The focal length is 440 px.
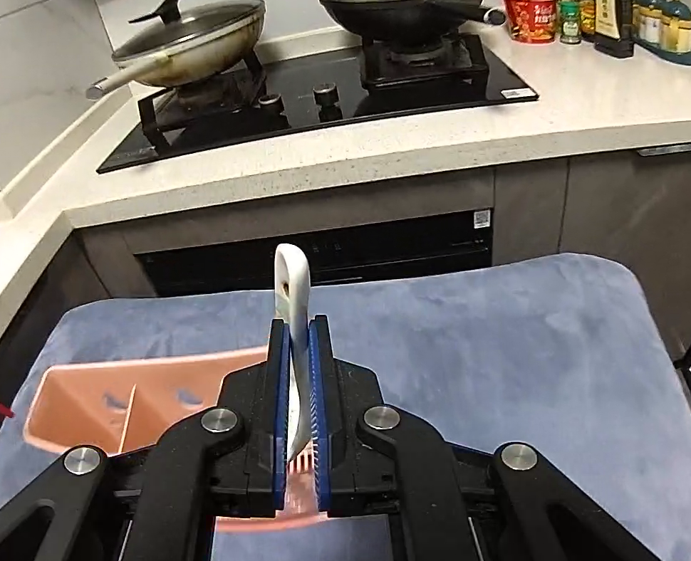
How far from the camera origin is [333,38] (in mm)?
941

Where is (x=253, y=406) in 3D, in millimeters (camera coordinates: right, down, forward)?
(-17, 24, 81)

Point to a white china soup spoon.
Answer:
(293, 287)

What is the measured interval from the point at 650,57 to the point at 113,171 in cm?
110.4

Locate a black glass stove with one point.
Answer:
[320, 101]

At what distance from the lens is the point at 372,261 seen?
70.0 centimetres

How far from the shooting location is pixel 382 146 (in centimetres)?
56.3

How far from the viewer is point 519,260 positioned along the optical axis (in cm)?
69.7

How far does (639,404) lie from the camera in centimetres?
30.3

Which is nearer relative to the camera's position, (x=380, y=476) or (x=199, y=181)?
(x=380, y=476)

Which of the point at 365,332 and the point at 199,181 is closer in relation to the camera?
the point at 365,332

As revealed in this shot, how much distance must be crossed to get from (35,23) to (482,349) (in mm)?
1009

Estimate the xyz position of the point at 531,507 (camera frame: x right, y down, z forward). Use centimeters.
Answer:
(2.8, 3.4, 5.4)

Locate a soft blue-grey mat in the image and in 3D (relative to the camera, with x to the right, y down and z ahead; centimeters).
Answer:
(510, 371), at (14.2, 8.1, 35.7)

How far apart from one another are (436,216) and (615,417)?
0.406 metres

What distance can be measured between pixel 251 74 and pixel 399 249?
0.481 metres

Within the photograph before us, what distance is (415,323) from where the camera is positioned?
415mm

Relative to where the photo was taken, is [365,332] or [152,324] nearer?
[365,332]

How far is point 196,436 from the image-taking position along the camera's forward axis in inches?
2.70

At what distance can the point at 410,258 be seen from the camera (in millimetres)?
696

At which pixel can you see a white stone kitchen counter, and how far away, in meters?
(437,143), 0.548 meters
